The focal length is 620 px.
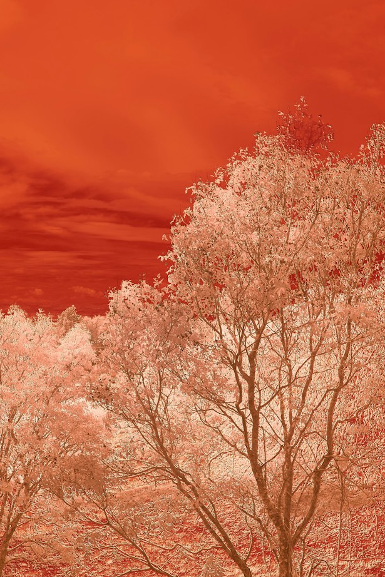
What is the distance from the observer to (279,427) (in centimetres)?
1931

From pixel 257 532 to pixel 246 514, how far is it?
337 inches

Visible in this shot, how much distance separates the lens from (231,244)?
12.0 m

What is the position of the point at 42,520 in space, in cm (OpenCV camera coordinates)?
(-511, 796, 2028)

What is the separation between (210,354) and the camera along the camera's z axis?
13.1 metres

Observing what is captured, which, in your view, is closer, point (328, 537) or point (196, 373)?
point (196, 373)

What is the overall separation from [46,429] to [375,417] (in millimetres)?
10455

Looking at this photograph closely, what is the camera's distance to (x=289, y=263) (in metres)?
12.2

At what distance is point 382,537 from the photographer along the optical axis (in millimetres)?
27120

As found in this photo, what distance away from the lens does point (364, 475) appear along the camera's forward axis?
68.8 feet

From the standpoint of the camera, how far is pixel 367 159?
12.7m

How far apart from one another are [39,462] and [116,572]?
12.1 meters

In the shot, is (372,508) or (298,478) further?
(372,508)

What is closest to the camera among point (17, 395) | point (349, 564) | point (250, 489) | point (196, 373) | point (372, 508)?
point (196, 373)

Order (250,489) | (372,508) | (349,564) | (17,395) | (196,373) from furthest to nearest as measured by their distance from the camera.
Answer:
(372,508), (349,564), (17,395), (250,489), (196,373)

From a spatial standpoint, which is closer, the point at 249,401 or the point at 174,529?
the point at 249,401

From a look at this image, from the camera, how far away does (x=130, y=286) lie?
40.3ft

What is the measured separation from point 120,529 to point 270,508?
3.35 meters

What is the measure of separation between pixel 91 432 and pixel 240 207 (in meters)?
6.55

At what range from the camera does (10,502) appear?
20714mm

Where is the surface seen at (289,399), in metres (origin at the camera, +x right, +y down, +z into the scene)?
(2.05, 2.36, 13.07)

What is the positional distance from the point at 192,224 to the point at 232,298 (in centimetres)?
166

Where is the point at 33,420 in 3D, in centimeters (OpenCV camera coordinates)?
(-517, 429, 1953)
